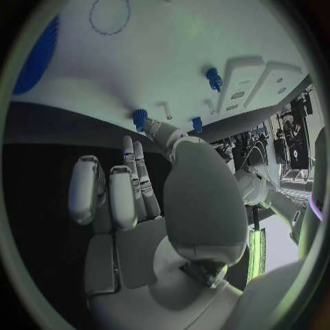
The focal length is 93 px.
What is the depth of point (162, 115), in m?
0.15
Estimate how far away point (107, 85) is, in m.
0.07
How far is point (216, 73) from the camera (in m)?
0.08
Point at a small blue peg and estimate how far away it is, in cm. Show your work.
Pixel: (140, 117)
Edges: (139, 109), (139, 131)
Span in the image = 131 − 109 = 22 px
Real span ≈ 2.7 cm
Distance = focal length × real span / span in the image = 93 × 2.7 / 22 = 11.4 cm
